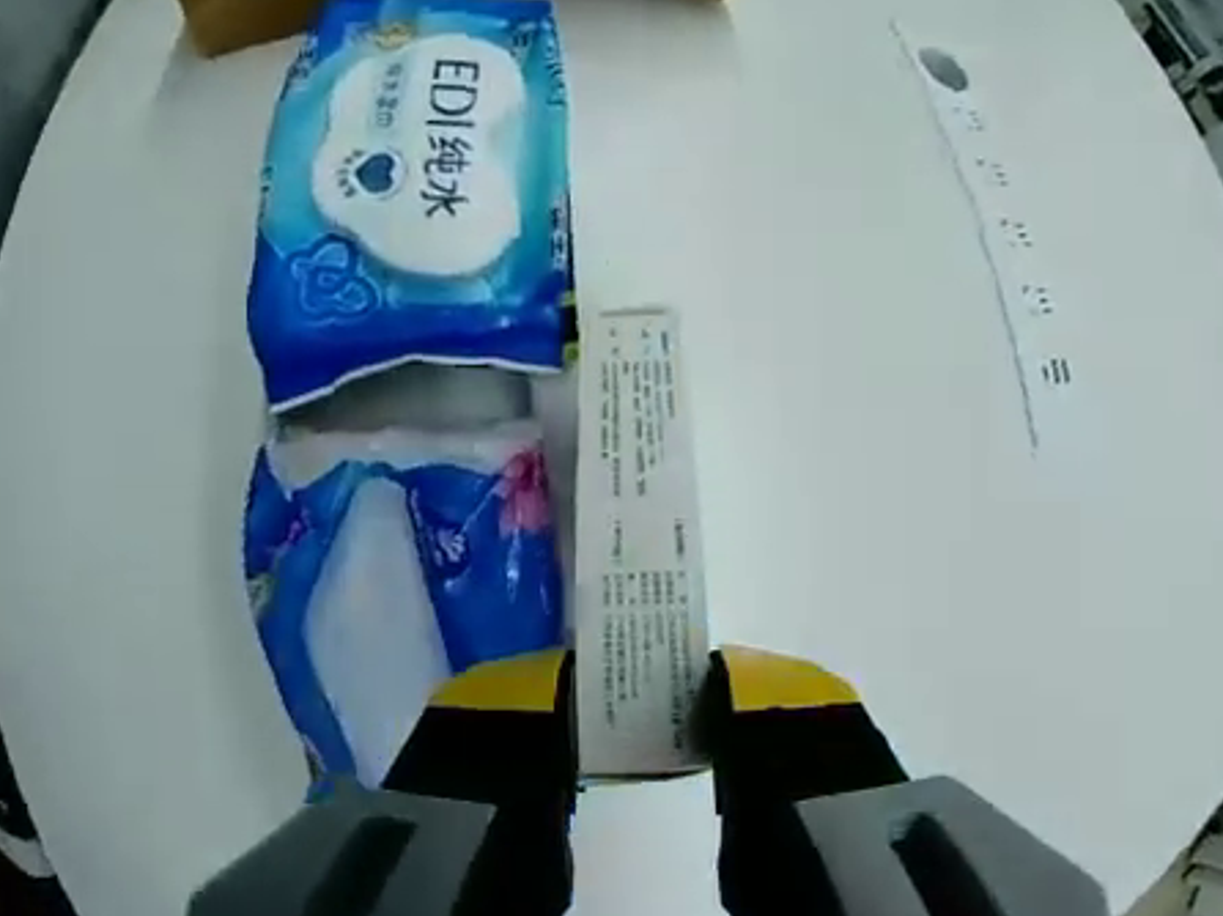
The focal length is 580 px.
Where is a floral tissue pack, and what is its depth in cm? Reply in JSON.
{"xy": [409, 585], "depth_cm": 13.5}
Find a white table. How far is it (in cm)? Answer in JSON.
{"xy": [865, 300], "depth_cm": 24.3}
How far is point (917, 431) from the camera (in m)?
0.234
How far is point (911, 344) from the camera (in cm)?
24.3
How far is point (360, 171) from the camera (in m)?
0.165
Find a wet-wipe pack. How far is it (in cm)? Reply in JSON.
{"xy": [418, 193], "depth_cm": 17.0}
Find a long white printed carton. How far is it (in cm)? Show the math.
Location: (643, 533)
Edge pixels: (577, 544), (700, 544)
Apparent span = 700 - 577 = 123 px
Real span ≈ 2.7 cm
Distance from the camera = focal length * real span / apparent span = 580 * 2.7 / 123 = 12.7 cm
